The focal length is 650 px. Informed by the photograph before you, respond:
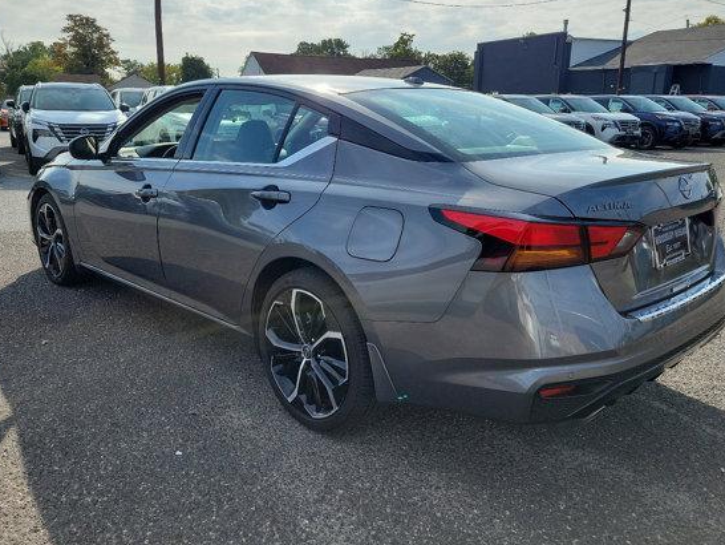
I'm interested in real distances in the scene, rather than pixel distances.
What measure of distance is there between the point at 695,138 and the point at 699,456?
18183mm

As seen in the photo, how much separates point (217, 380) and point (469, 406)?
1.64 m

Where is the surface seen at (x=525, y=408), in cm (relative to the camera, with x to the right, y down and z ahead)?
(57, 48, 230)

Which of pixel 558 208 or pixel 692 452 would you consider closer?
pixel 558 208

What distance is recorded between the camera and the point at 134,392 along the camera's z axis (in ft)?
11.2

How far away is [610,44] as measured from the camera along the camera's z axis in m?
48.1

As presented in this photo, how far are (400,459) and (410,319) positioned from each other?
0.71m

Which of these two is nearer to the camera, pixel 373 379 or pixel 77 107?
pixel 373 379

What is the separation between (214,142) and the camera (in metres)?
3.59

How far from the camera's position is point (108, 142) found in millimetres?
4343

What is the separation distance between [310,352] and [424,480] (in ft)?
2.48

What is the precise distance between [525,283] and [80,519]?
1817mm

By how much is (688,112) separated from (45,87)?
57.1 feet

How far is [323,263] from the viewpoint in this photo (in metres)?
2.76

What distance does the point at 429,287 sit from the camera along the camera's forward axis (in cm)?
242

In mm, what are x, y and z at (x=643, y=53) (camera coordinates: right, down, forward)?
(19384, -15077, 44640)

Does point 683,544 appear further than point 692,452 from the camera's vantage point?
No

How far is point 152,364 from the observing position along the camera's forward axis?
3767mm

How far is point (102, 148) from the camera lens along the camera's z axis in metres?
4.37

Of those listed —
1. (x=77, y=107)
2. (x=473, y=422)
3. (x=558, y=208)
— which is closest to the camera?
(x=558, y=208)

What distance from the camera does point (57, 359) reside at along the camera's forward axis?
383 cm

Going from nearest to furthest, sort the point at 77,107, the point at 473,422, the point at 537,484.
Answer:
the point at 537,484
the point at 473,422
the point at 77,107

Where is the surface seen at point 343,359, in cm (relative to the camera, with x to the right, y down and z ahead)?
(-8, 38, 284)
